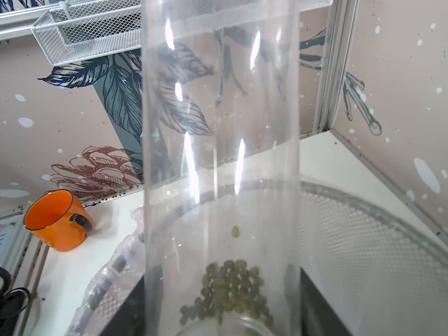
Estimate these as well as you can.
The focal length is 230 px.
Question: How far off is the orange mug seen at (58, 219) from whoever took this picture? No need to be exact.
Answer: Around 42 cm.

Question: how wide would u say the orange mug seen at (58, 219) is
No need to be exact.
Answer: Best guess: 12 cm.

